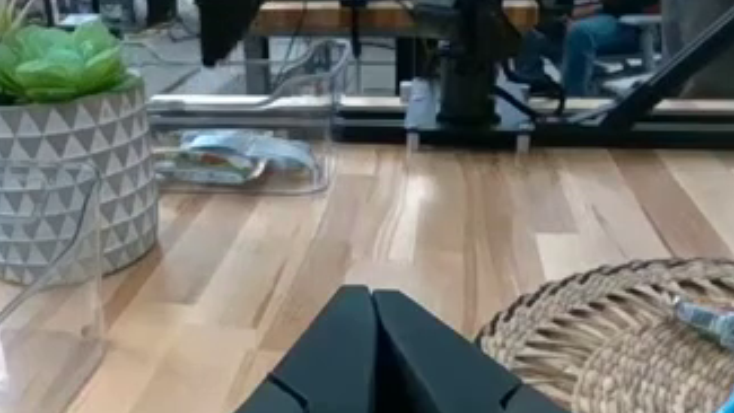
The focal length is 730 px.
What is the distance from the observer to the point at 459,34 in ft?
2.322

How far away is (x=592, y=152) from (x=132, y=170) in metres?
0.451

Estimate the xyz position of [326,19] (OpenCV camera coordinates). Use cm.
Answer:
(-10.4, -46.8, 182.0)

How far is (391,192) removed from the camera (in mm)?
640

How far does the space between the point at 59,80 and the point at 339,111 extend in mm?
416

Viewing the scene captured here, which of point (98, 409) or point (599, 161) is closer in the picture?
point (98, 409)

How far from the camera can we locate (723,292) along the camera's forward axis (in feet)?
1.525

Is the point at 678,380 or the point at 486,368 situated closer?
the point at 486,368

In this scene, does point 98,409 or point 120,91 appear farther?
point 120,91

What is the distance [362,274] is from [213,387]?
15.2cm

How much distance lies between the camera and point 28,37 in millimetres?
466

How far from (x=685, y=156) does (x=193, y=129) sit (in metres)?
0.504

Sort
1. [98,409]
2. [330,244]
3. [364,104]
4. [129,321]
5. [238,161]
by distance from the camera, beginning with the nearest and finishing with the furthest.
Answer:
[98,409], [129,321], [330,244], [238,161], [364,104]

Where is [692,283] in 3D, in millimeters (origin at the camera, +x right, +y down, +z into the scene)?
(205, 48, 478)

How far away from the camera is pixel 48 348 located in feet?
1.375

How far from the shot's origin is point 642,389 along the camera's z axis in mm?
378

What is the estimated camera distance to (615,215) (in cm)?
59.4

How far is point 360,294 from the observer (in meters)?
0.103

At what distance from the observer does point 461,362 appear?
0.262 ft

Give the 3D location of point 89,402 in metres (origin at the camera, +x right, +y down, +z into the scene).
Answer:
(-0.146, 0.103, 0.374)

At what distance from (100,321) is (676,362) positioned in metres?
0.333

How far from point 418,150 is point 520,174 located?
0.116 metres

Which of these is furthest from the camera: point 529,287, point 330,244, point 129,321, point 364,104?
point 364,104
